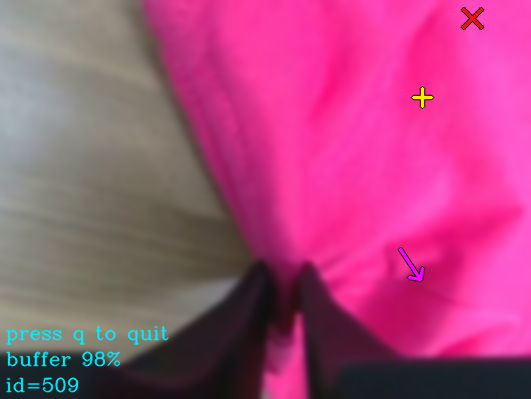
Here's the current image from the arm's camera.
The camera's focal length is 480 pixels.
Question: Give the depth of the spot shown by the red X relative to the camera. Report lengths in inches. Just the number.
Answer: 5.4

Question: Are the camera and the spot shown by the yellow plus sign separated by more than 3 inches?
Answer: yep

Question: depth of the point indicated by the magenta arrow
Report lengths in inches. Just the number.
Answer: 6.4

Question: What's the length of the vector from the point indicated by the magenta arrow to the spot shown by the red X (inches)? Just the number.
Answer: 3.3

